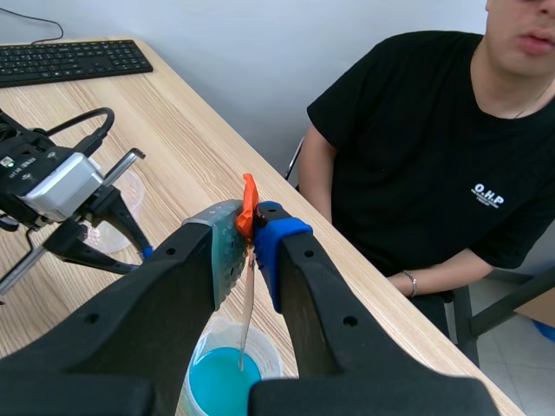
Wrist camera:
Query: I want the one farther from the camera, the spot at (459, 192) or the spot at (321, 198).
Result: the spot at (321, 198)
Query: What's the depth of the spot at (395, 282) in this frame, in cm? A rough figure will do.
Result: approx. 70 centimeters
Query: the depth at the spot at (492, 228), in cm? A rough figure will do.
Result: approx. 65 centimeters
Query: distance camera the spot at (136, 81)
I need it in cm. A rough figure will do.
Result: approx. 72 centimeters
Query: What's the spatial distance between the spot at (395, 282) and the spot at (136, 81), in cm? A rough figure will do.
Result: approx. 69 centimeters
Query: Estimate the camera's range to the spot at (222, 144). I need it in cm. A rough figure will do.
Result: approx. 67 centimeters
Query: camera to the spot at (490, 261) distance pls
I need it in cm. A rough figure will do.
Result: approx. 71 centimeters
